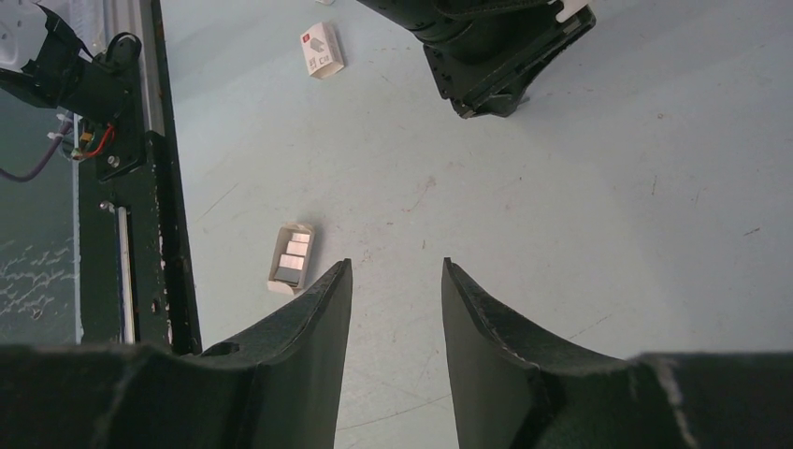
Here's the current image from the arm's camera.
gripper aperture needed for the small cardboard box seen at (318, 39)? around 3.7 cm
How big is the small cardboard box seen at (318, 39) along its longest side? around 5.7 cm
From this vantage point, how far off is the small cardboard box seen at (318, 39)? around 41.7 cm
